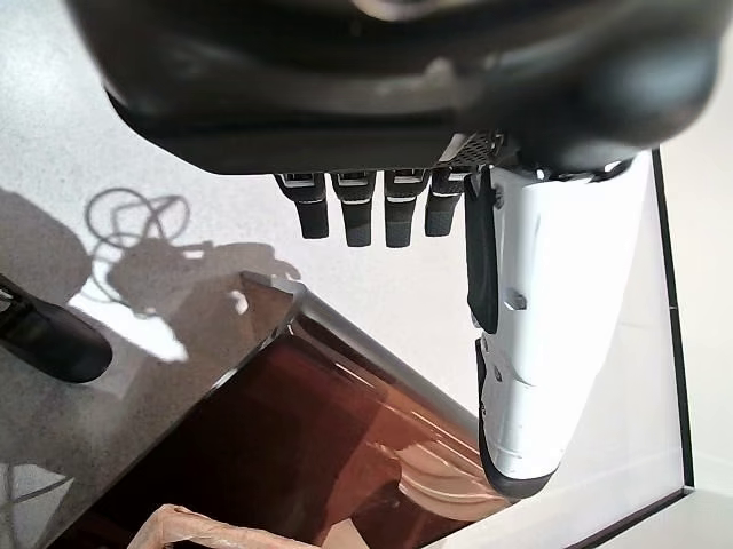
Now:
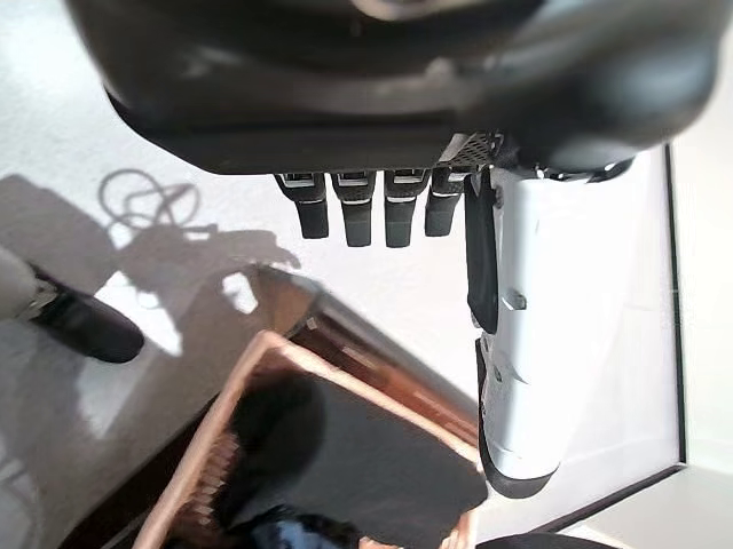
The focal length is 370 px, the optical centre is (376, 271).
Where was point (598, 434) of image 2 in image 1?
[601, 456]
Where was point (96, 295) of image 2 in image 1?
[66, 306]
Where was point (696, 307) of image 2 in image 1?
[694, 323]
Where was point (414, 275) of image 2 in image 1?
[408, 288]
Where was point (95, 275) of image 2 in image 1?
[64, 284]
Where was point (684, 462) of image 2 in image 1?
[691, 486]
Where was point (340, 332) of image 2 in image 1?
[327, 340]
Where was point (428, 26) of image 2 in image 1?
on the gripper
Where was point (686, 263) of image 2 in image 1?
[682, 279]
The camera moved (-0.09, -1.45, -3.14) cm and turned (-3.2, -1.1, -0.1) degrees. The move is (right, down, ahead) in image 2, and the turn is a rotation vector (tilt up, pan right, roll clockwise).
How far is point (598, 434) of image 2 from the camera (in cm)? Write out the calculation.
In image 1: (601, 456)
Lens distortion: small
With the camera's turn undone = (601, 456) rotated by (3.2, 1.1, 0.1) degrees = (605, 433)
Disparity in x = 605 - 598 = 7 px, too small to triangulate
Depth by eye: about 105.2 cm
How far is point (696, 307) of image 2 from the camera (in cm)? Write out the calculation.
In image 1: (694, 323)
Lens distortion: small
With the camera's turn undone = (694, 323) rotated by (3.2, 1.1, 0.1) degrees = (704, 303)
Disparity in x = 704 - 696 = 8 px, too small to triangulate
Depth by eye: about 127.7 cm
